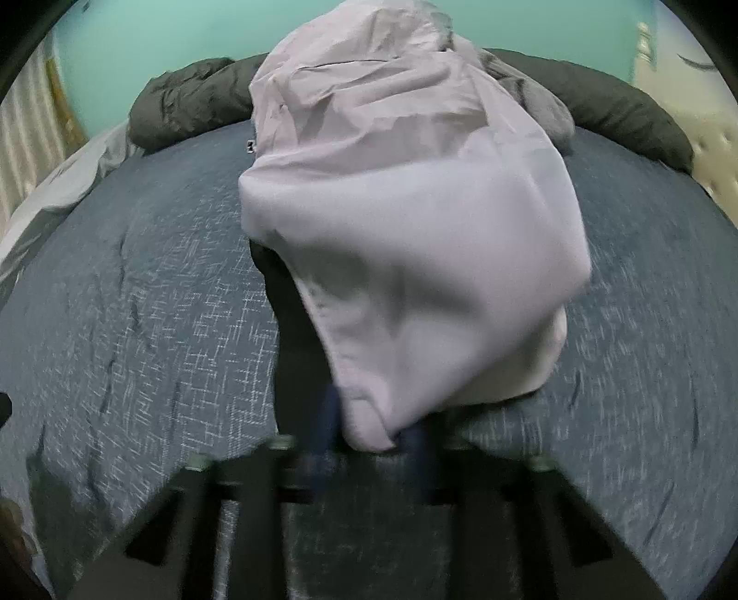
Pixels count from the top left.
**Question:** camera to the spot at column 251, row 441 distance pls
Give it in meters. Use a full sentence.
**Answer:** The camera's distance to the spot at column 251, row 441 comes out to 0.134 meters.

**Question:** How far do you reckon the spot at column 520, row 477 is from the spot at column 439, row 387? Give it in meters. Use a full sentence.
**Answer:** The distance from the spot at column 520, row 477 to the spot at column 439, row 387 is 0.042 meters.

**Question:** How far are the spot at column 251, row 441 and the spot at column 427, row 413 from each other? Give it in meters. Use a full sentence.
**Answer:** The spot at column 251, row 441 and the spot at column 427, row 413 sit about 0.096 meters from each other.

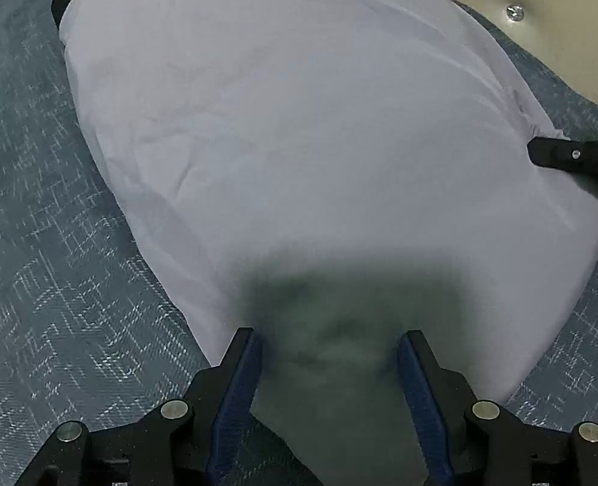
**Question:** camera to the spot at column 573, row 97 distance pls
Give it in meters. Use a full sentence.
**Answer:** The camera's distance to the spot at column 573, row 97 comes out to 0.251 meters.

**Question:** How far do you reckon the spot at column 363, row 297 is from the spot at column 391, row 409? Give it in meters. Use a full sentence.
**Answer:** The distance from the spot at column 363, row 297 to the spot at column 391, row 409 is 0.040 meters.

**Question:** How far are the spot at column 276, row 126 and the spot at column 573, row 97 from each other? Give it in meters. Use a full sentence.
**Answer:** The spot at column 276, row 126 and the spot at column 573, row 97 sit about 0.295 meters from each other.

